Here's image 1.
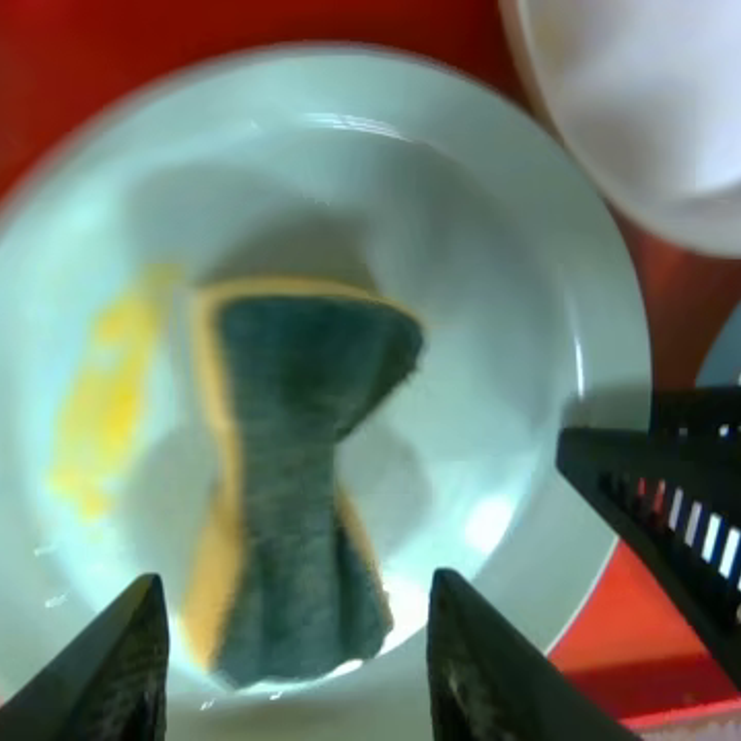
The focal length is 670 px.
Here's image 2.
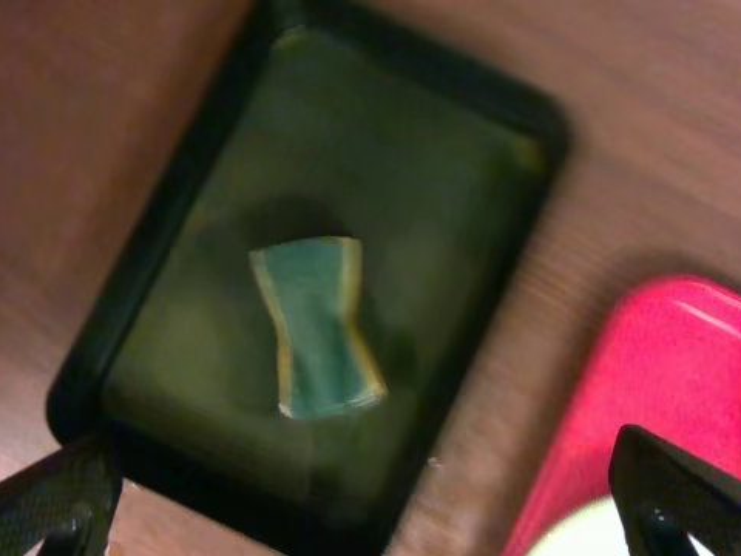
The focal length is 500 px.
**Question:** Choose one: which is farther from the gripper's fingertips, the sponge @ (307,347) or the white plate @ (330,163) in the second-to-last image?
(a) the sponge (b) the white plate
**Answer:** b

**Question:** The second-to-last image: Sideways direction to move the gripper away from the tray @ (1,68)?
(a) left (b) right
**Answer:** b

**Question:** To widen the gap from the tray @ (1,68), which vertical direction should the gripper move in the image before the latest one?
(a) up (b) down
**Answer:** b

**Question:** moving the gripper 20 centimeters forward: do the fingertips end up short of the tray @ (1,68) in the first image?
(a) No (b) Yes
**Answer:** a

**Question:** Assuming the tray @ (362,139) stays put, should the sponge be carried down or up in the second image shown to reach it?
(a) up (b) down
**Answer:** a

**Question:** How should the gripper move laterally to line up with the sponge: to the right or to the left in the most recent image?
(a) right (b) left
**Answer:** b

